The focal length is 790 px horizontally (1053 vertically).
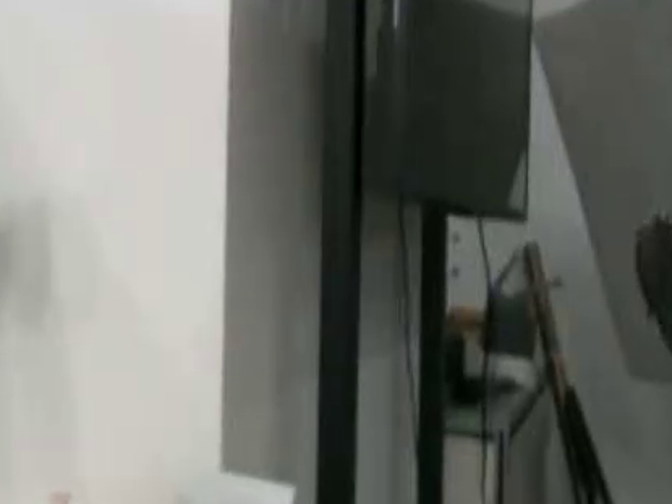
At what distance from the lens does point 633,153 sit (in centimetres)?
181.8

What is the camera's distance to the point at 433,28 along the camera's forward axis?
2.869 ft

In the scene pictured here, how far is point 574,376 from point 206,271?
2.558m

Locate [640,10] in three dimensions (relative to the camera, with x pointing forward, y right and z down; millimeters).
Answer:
(1626, 594, -360)

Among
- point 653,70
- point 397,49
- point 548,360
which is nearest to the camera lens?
point 397,49

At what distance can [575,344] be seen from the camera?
3211mm

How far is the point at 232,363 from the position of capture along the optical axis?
928 mm

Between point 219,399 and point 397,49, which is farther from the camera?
point 219,399

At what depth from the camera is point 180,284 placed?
929 mm

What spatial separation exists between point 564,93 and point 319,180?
994mm

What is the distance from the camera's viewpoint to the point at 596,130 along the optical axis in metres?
1.886

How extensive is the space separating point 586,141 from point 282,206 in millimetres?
1127

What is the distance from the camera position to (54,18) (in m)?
1.002

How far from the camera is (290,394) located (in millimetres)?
1065

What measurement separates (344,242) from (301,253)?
129 millimetres

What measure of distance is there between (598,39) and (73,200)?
1.214 meters

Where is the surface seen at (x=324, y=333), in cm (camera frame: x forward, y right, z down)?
(99.8, -1.9, 7.6)

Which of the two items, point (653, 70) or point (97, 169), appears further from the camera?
point (653, 70)

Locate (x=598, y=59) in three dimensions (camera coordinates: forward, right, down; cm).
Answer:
(178.9, 56.5, -31.7)

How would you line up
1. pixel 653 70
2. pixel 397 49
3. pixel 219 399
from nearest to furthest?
pixel 397 49 → pixel 219 399 → pixel 653 70

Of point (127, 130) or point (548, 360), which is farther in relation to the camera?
point (548, 360)

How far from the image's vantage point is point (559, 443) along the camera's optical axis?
3090 millimetres

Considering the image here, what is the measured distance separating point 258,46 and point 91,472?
1.489 ft
